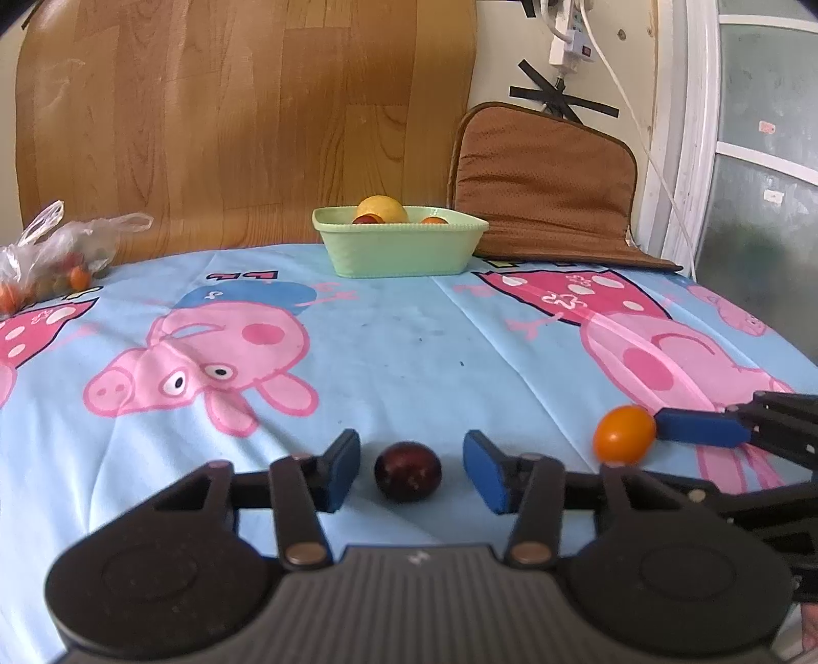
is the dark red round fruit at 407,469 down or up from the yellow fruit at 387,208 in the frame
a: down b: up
a
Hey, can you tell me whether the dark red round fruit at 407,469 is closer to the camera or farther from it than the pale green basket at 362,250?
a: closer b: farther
a
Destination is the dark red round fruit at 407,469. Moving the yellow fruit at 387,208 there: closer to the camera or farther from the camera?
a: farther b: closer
b
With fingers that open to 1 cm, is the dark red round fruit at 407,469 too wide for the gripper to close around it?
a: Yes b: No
a
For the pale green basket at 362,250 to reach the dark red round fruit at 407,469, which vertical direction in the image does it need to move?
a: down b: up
a
